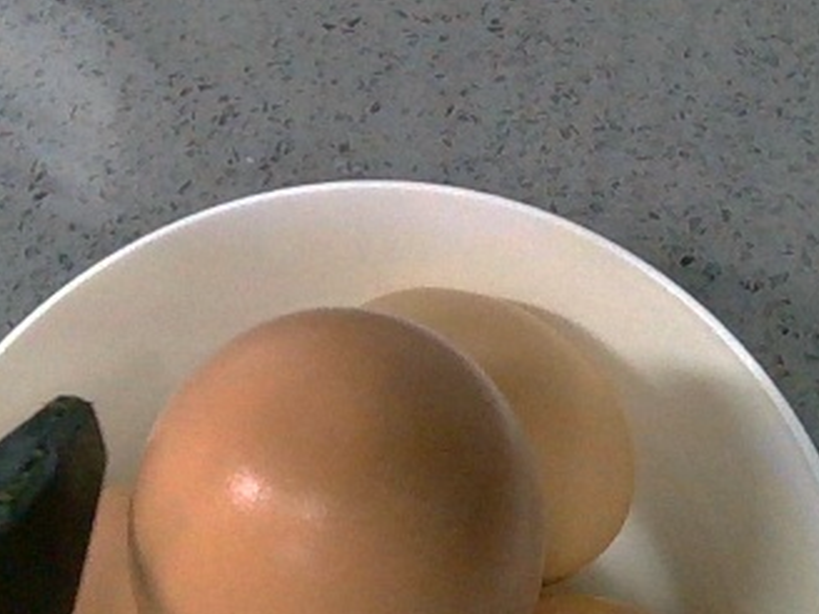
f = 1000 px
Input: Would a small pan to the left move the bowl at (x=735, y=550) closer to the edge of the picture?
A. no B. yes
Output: B
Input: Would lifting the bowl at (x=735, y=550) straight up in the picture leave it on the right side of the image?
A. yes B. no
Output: A
